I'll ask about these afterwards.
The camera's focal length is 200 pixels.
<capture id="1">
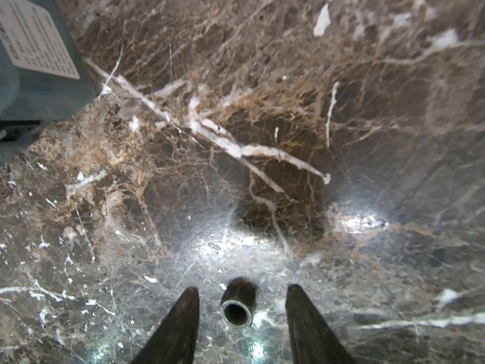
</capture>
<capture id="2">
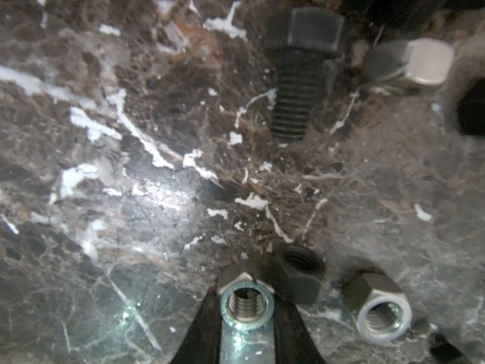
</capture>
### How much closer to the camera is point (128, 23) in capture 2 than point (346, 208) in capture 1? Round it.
0.03 meters

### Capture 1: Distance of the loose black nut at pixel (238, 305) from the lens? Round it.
0.12 meters

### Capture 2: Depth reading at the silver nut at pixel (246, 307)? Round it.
0.09 meters

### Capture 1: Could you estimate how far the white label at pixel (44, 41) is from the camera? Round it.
0.10 meters

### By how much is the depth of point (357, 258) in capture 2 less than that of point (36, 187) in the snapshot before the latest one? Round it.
0.07 meters

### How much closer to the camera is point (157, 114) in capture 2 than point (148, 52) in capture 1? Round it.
0.03 meters

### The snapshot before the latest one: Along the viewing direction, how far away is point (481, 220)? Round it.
0.09 meters

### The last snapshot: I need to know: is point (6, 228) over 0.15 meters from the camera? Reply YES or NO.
NO

